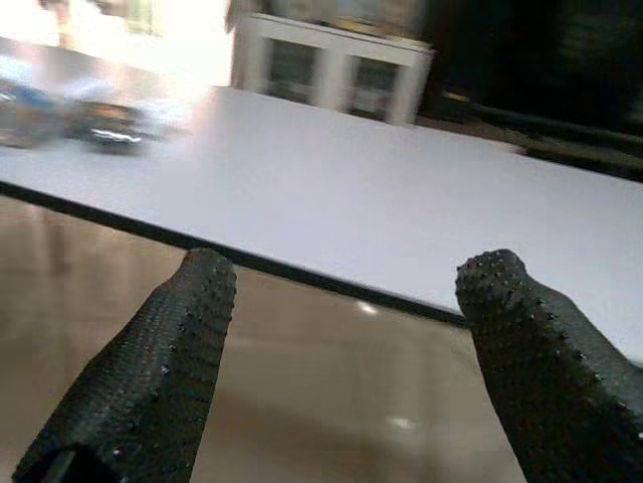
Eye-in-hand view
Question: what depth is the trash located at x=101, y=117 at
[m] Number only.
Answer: 0.477

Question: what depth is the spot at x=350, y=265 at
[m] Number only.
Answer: 0.344

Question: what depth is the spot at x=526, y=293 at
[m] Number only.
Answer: 0.078

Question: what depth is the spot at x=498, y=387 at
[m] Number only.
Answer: 0.085

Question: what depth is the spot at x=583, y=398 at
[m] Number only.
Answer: 0.061

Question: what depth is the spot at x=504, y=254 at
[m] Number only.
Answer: 0.100

